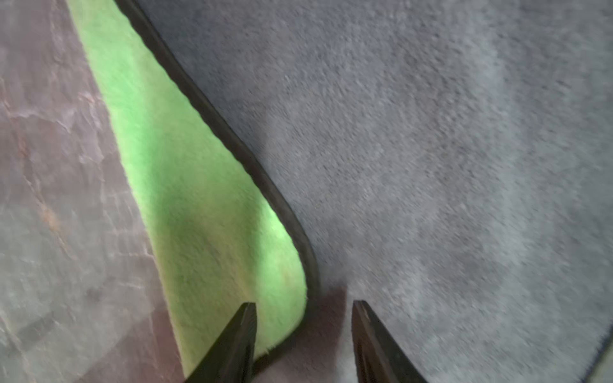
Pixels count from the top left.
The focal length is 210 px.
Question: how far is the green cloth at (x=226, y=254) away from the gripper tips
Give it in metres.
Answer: 0.053

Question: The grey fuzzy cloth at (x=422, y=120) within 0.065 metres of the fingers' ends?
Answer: no

